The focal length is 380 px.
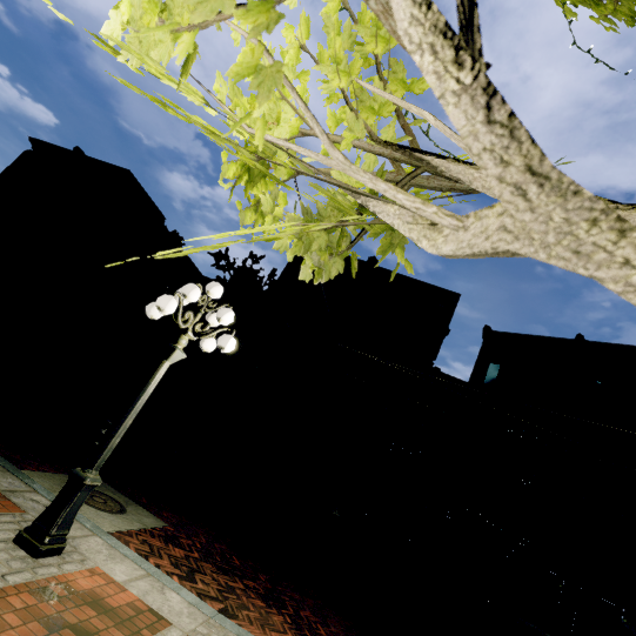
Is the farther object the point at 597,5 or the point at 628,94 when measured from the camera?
the point at 628,94

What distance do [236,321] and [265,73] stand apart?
18467 mm

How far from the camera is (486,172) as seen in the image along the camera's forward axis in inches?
18.9

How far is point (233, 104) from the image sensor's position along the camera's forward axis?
1973 mm

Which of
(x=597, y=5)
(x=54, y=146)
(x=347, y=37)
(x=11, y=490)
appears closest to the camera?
(x=347, y=37)

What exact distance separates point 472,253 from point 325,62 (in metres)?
1.21

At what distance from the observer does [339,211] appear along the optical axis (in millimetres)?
1506

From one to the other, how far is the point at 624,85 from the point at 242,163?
109 m

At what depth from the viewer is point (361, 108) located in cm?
138

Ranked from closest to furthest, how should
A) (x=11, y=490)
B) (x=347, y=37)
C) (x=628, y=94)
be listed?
(x=347, y=37) → (x=11, y=490) → (x=628, y=94)

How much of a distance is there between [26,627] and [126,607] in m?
1.14

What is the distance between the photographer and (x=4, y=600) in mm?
3315

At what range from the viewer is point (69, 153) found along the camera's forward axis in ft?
105

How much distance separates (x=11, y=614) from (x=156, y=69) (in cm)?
436

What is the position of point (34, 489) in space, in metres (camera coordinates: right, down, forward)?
(-4.20, 2.55, 5.72)

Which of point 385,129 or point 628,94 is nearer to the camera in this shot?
point 385,129

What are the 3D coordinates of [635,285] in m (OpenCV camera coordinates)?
(0.34, -0.04, 0.39)

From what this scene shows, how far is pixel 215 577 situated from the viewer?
6315 millimetres

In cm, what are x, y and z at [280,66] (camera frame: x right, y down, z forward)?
(-7, -47, 72)

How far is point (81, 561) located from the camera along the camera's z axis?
4.45 meters

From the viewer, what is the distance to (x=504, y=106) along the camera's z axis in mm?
456

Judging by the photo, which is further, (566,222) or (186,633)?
(186,633)

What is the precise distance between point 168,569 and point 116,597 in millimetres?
1767
